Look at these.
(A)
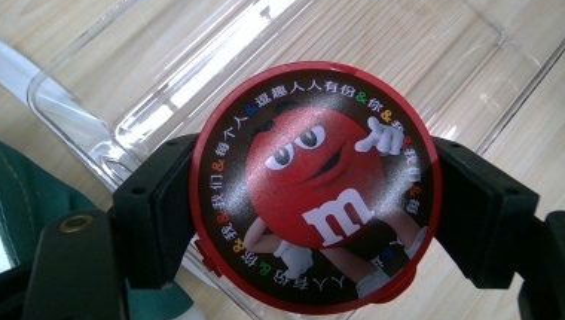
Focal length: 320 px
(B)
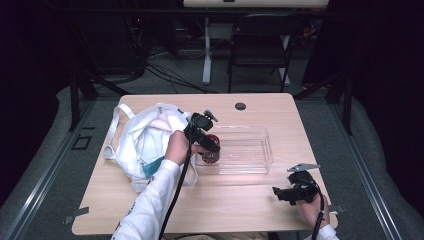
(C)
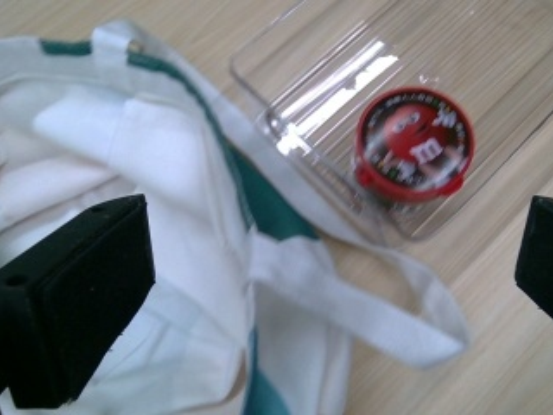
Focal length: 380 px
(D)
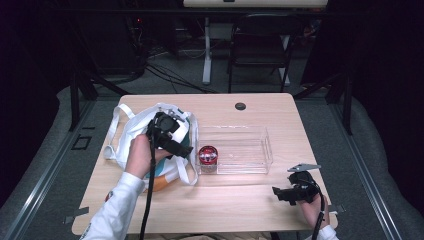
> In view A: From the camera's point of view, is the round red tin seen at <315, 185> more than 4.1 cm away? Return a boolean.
true
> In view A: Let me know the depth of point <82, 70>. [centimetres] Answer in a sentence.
The estimated depth of point <82, 70> from the camera is 20.9 cm.
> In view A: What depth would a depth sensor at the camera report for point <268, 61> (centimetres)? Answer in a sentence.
The range from the camera to point <268, 61> is 22.2 cm.
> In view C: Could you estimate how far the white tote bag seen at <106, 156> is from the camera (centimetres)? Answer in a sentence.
The white tote bag seen at <106, 156> lies at roughly 26.2 cm from the camera.
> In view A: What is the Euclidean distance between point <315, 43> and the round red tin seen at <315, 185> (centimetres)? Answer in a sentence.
The straight-line distance between point <315, 43> and the round red tin seen at <315, 185> is 17.3 cm.
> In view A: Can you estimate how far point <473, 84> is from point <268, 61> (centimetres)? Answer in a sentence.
From point <268, 61> to point <473, 84> it is 15.3 cm.
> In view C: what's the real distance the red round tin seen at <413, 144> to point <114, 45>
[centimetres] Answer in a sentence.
The real-world distance between the red round tin seen at <413, 144> and point <114, 45> is approximately 19.0 cm.
